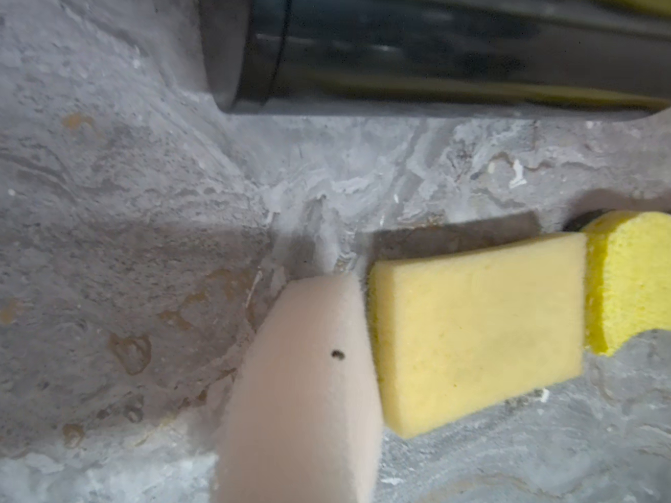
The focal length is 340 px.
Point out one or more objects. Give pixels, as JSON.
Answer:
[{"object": "pale sponge", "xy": [304, 416]}]

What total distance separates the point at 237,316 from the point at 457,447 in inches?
5.49

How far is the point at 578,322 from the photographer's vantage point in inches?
7.53

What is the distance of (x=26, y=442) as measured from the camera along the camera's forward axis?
0.315ft

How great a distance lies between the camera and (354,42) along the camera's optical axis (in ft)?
0.285

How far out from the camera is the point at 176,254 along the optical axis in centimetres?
11.7

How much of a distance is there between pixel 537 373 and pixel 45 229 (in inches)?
8.49

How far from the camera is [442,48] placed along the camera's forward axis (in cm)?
10.0

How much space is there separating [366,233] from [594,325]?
0.140 metres

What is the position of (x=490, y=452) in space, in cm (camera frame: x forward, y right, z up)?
(20.0, 8.5, -10.6)

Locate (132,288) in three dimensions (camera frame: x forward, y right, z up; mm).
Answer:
(111, -72, -12)

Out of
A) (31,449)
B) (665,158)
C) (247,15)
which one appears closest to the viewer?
(247,15)

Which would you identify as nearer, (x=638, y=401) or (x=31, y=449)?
(x=31, y=449)

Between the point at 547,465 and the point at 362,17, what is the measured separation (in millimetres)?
254

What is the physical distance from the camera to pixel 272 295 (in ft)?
0.445

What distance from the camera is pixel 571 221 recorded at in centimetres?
21.8

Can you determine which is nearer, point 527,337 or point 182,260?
point 182,260

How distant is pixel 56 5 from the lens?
3.89 inches
